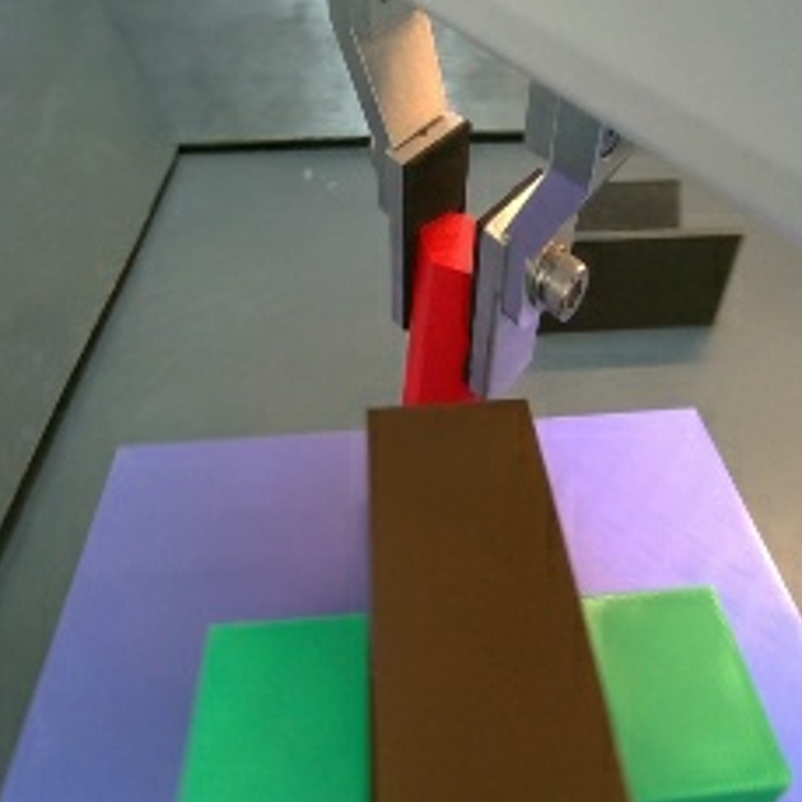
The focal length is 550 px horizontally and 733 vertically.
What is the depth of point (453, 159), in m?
0.14
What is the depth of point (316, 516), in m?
0.19
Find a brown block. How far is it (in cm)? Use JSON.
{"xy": [499, 761], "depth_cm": 6.7}
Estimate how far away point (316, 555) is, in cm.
18.1
